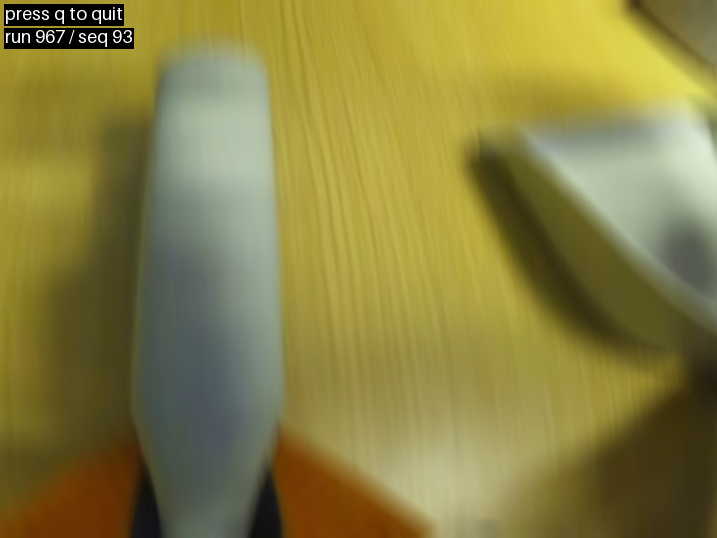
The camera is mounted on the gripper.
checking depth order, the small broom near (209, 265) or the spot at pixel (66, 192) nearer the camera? The small broom near (209, 265)
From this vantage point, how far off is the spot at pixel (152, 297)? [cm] Roughly 10.6 centimeters
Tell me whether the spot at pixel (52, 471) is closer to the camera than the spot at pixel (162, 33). Yes
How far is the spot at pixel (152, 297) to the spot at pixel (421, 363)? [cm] Roughly 10.5 centimeters
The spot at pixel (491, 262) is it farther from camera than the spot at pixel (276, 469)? Yes
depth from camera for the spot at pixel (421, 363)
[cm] Roughly 17.9 centimeters
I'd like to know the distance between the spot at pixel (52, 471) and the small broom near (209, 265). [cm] Roughly 10.1 centimeters
